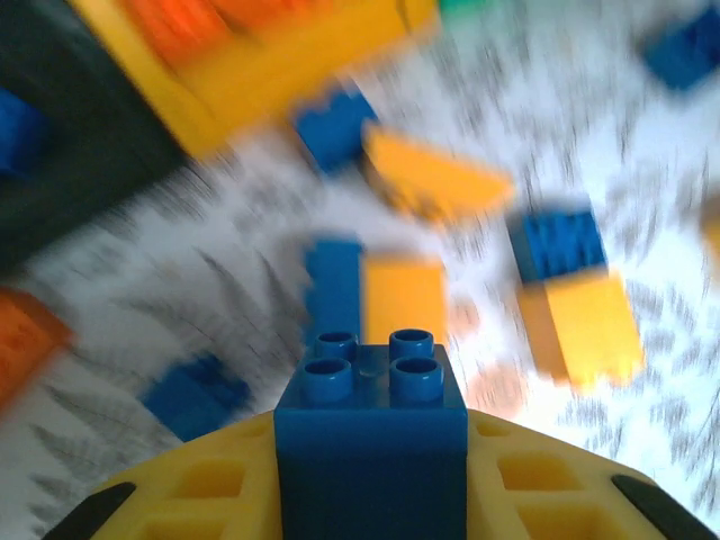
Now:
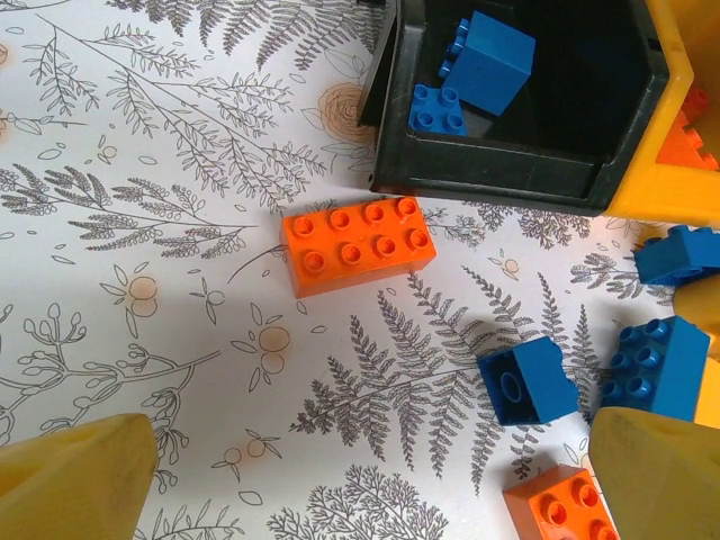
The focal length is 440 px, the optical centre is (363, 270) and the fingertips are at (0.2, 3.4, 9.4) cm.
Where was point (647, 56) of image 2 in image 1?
out of view
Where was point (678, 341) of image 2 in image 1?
[327, 268]
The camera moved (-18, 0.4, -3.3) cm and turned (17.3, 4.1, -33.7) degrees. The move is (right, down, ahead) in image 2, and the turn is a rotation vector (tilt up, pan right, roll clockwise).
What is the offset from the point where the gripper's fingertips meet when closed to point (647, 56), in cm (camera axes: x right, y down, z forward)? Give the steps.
Match in image 1: out of view, so can't triangulate
Estimated depth ≈ 18.6 cm
Right of the camera ≈ 12.2 cm
Down from the camera ≈ -9.2 cm
From the fingertips = (right, down, depth) - fingertips = (12.2, -9.2, 18.6) - (0.2, 3.4, 9.4) = (12.0, -12.6, 9.2) cm
Between the fingers? no
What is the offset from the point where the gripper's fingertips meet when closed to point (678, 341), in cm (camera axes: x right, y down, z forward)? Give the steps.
Match in image 1: (327, 268)
Lens distortion: small
With the camera's turn undone = (327, 268) rotated by (-17.3, -4.1, 33.7) degrees = (263, 367)
Shift in x = 263 - 678 = -415 px
Pixels from centre = 263 - 363 = -100 px
Depth = (focal length × move right - pixels from centre × move ahead) / shift = (440 × (-18) - (-100) × (-3.3)) / (-415) = (-7920 - 330) / (-415) = -8250 / (-415) = 19.9 cm
Right of the camera ≈ 14.5 cm
Down from the camera ≈ 3.2 cm
From the fingertips = (right, down, depth) - fingertips = (14.5, 3.2, 19.9) - (0.2, 3.4, 9.4) = (14.3, -0.2, 10.5) cm
Between the fingers? no
